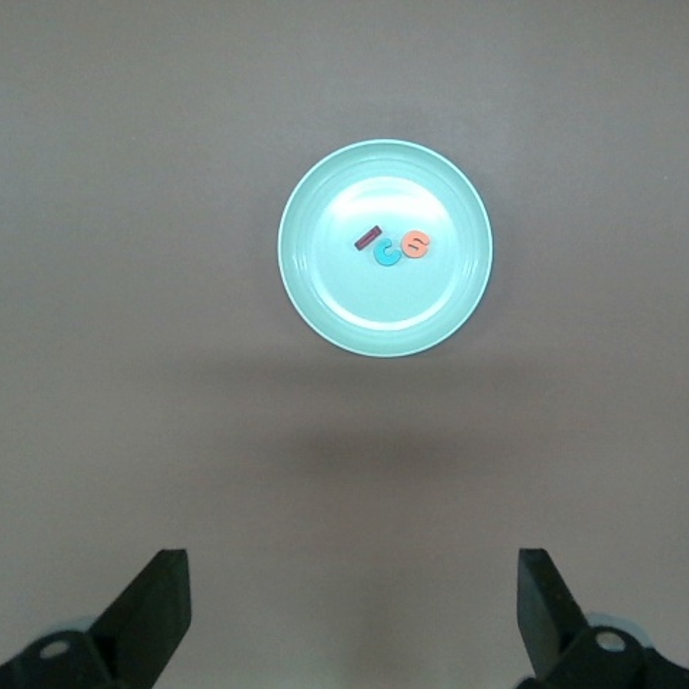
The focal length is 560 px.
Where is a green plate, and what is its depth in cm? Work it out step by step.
Position in the image: (375, 309)
Edges: (385, 139), (385, 356)
Span in pixels = 356 - 139 = 217 px
Real span ~ 19.6 cm
Depth = focal length * real span / span in pixels = 560 * 19.6 / 217 = 50.6 cm
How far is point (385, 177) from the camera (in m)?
0.51
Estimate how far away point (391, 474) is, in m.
0.57
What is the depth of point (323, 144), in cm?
51.5
